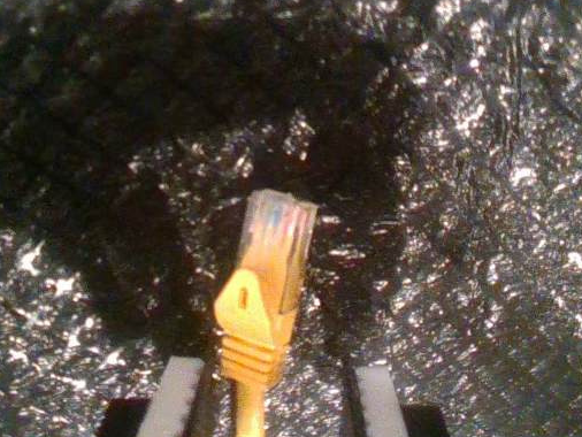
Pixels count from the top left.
Depth estimate for the surface at column 528, row 29, please. Round it.
about 14 centimetres
From where this photo was taken, how far away is the surface at column 502, row 18? Round it.
about 13 centimetres
How big is the depth gap between the surface at column 326, row 308 and the surface at column 201, row 84? Round it.
about 3 centimetres
Estimate how far from the lens the surface at column 270, row 352 is. Round it.
about 13 centimetres
Is the surface at column 246, row 398 nearer than 7 centimetres to the camera or not? True or false?
false
Checking: how far is the surface at column 30, row 291 from my camera right now? Round it.
about 14 centimetres
Find the distance between the surface at column 201, row 84 and the surface at column 30, row 291. Round it.
about 5 centimetres
Please compute the straight-line distance between the surface at column 326, row 308 and the surface at column 246, row 398. Round it.
about 3 centimetres
